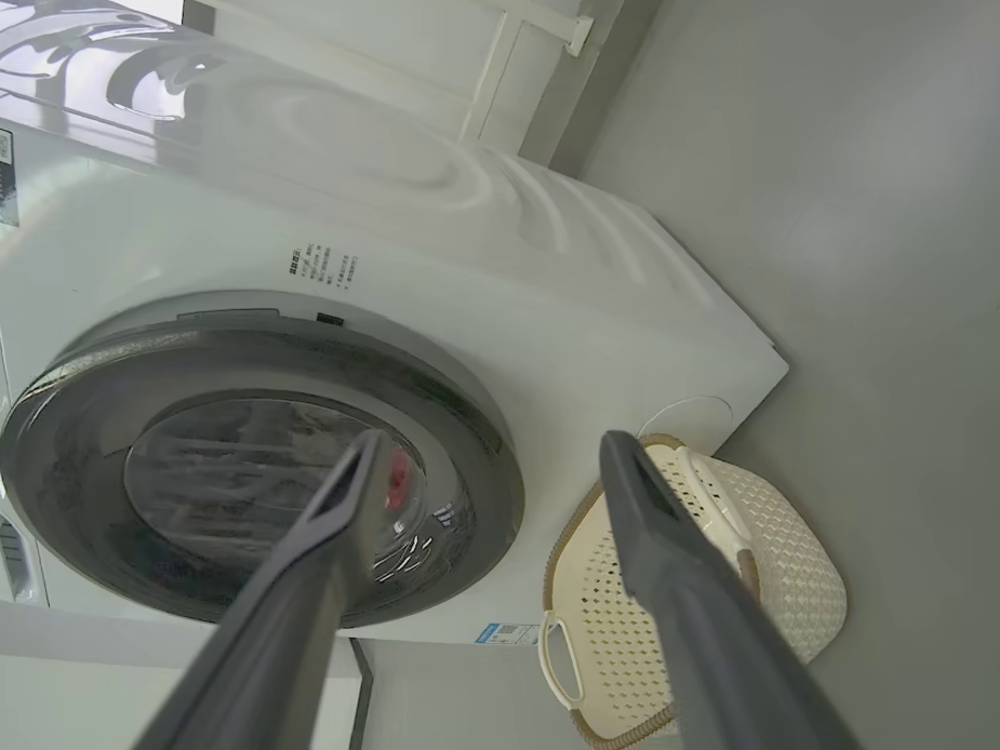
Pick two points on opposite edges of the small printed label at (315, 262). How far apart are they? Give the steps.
Real size ≈ 4.6 cm
Edges: (292, 255), (354, 274)
Size in pixels = √((354 − 292)² + (274 − 255)²) = 65 px
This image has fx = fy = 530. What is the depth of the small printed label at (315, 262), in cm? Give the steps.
Distance from the camera = focal length × real size ÷ size in pixels = 530 × 4.6 ÷ 65 = 37.5 cm
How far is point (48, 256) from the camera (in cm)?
37.1
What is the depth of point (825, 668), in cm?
45.3
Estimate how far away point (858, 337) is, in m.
0.497
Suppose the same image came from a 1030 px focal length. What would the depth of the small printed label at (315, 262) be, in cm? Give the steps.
Distance from the camera = focal length × real size ÷ size in pixels = 1030 × 4.6 ÷ 65 = 72.9 cm
